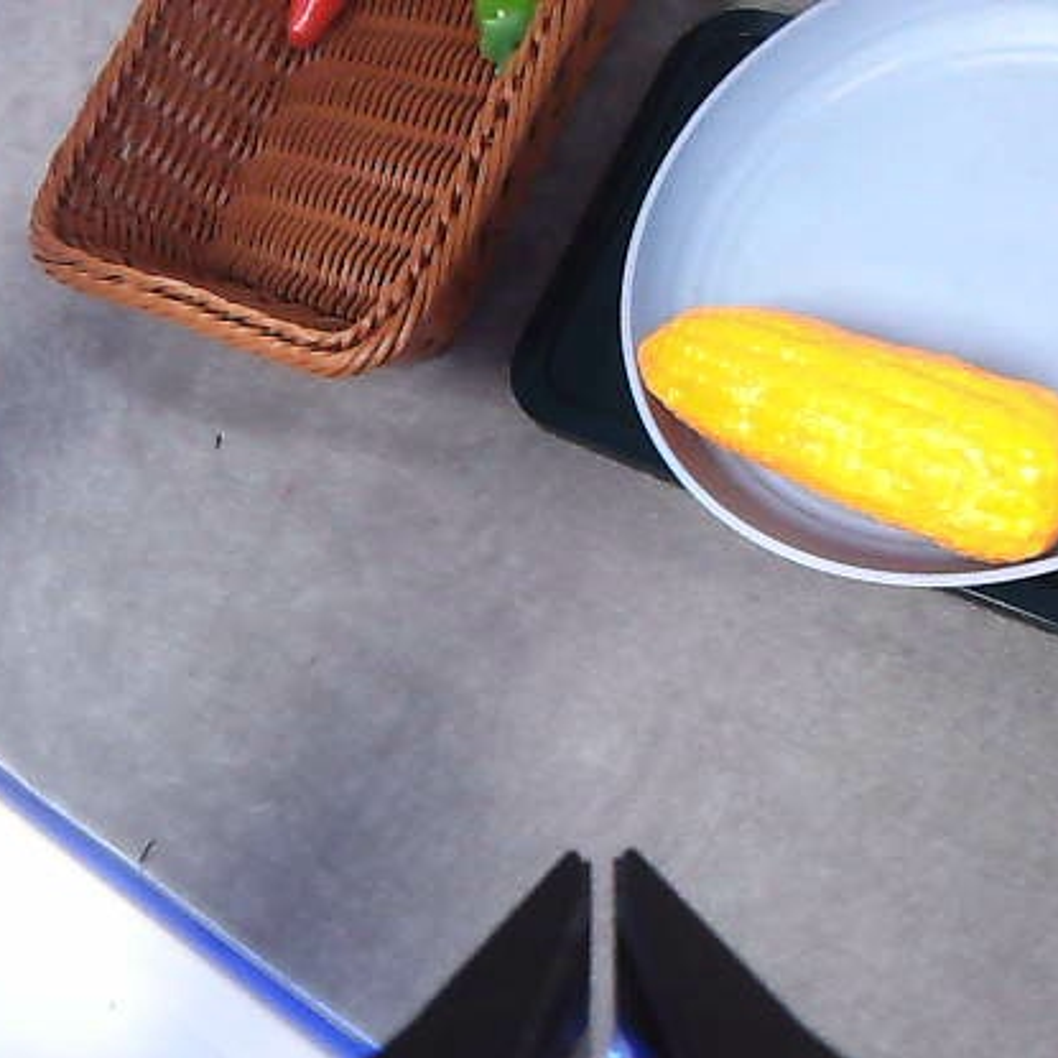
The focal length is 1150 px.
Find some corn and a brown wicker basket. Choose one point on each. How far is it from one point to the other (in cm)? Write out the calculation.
Corn: pixel (975, 460), depth ≈ 27.9 cm
Brown wicker basket: pixel (302, 205), depth ≈ 45.3 cm
Gap in the image plane ≈ 24.1 cm
Depth gap = 45.3 - 27.9 = 17.4 cm
Straight-line distance = sqrt(gap in the image plane^2 + depth gap^2) = sqrt(24.1^2 + 17.4^2) = 29.7 cm
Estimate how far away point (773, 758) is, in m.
0.33
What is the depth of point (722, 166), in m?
0.37
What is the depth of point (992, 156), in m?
0.35
